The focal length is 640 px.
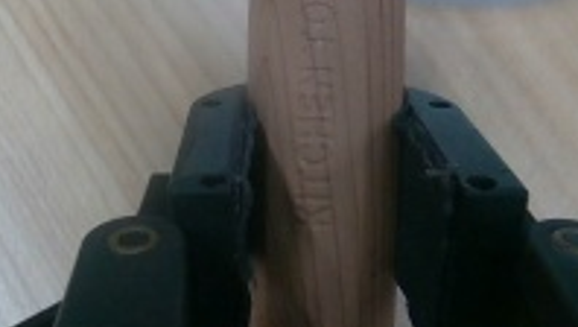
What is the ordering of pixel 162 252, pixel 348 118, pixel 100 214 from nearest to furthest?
pixel 162 252 → pixel 348 118 → pixel 100 214

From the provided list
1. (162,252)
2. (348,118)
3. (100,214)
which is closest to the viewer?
(162,252)

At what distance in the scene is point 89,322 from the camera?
0.060m

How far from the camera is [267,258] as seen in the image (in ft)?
0.321

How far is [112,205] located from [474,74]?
0.328 feet

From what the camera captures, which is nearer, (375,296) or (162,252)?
(162,252)

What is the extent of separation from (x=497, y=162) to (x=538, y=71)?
4.06 inches

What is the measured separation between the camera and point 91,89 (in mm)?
151

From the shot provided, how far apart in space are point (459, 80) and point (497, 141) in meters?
0.019

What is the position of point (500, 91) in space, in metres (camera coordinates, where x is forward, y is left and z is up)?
(0.172, -0.057, 0.019)

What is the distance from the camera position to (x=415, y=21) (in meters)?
0.170

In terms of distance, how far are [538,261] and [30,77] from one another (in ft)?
0.401

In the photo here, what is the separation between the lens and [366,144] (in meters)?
0.094

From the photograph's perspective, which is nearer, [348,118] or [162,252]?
[162,252]

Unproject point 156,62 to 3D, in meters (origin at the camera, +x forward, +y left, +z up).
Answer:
(0.155, 0.033, 0.025)

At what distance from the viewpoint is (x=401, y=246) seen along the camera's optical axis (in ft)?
0.313

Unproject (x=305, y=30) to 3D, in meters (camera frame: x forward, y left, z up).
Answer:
(0.091, -0.002, 0.019)

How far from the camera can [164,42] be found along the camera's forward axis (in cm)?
15.7

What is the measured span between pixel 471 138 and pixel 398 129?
0.011m

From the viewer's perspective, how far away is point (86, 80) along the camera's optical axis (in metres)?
0.151

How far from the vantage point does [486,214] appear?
7.7 centimetres

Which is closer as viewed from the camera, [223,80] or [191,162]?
[191,162]
